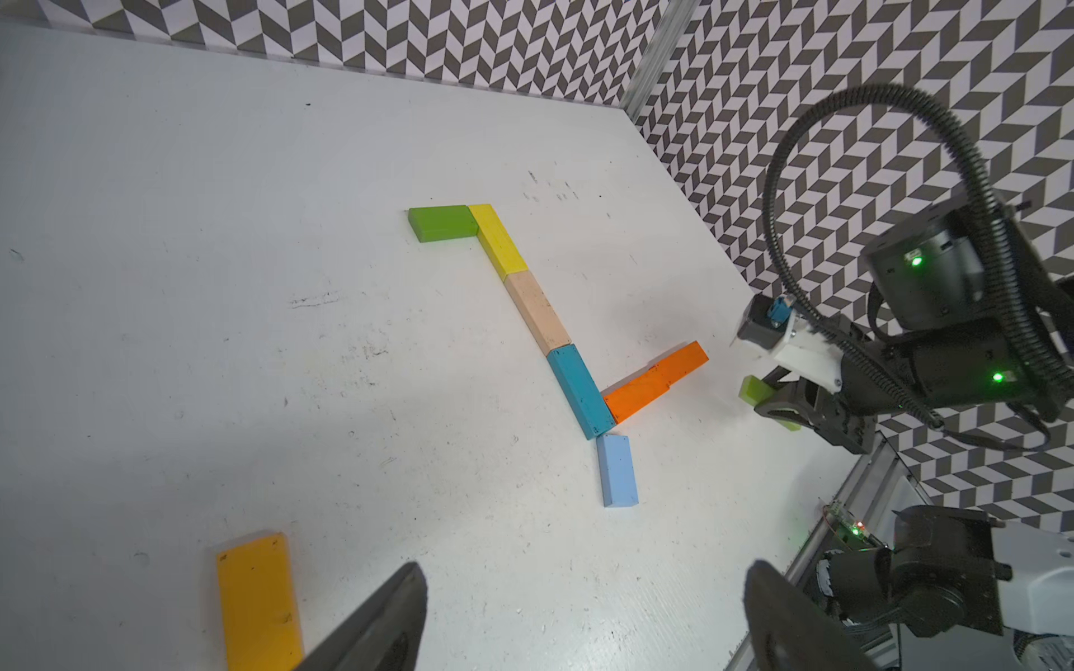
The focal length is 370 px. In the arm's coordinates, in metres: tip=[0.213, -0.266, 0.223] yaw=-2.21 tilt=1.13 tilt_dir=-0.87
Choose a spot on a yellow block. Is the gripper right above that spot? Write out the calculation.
Yellow block: pixel (263, 632)
Where the gripper would land: (431, 608)
Gap right in the picture: about -0.087 m
Gap up in the picture: about -0.012 m
Picture right, in the arm's axes = (cos(yaw), sin(yaw)) = (cos(-2.21), sin(-2.21)) = (-0.597, -0.803)
Picture up, in the arm's axes = (-sin(yaw), cos(yaw)) = (0.803, -0.597)
Move = gap right * picture right + gap up * picture up = -0.087 * (-0.597, -0.803) + (-0.012) * (0.803, -0.597) = (0.042, 0.077) m
Goal = tip + move = (0.213, -0.266) + (0.042, 0.077) = (0.255, -0.189) m
Distance to move = sqrt(0.042^2 + 0.077^2) = 0.088 m
Lined up (within 0.02 m)? 0.088 >= 0.02, so no
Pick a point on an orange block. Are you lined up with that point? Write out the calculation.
Orange block: pixel (643, 390)
Where the gripper would land: (431, 608)
Gap right in the picture: about 0.186 m
Gap up in the picture: about 0.193 m
Picture right, in the arm's axes = (cos(yaw), sin(yaw)) = (cos(-2.21), sin(-2.21)) = (-0.597, -0.803)
Picture up, in the arm's axes = (-sin(yaw), cos(yaw)) = (0.803, -0.597)
Move = gap right * picture right + gap up * picture up = 0.186 * (-0.597, -0.803) + 0.193 * (0.803, -0.597) = (0.044, -0.265) m
Goal = tip + move = (0.213, -0.266) + (0.044, -0.265) = (0.257, -0.531) m
Distance to move = sqrt(0.044^2 + (-0.265)^2) = 0.269 m
Lined up (within 0.02 m)? 0.269 >= 0.02, so no
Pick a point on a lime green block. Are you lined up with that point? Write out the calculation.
Lime green block: pixel (755, 392)
Where the gripper would land: (431, 608)
Gap right in the picture: about 0.271 m
Gap up in the picture: about 0.177 m
Picture right, in the arm's axes = (cos(yaw), sin(yaw)) = (cos(-2.21), sin(-2.21)) = (-0.597, -0.803)
Picture up, in the arm's axes = (-sin(yaw), cos(yaw)) = (0.803, -0.597)
Move = gap right * picture right + gap up * picture up = 0.271 * (-0.597, -0.803) + 0.177 * (0.803, -0.597) = (-0.020, -0.323) m
Goal = tip + move = (0.213, -0.266) + (-0.020, -0.323) = (0.193, -0.589) m
Distance to move = sqrt((-0.020)^2 + (-0.323)^2) = 0.324 m
Lined up (within 0.02 m)? 0.324 >= 0.02, so no
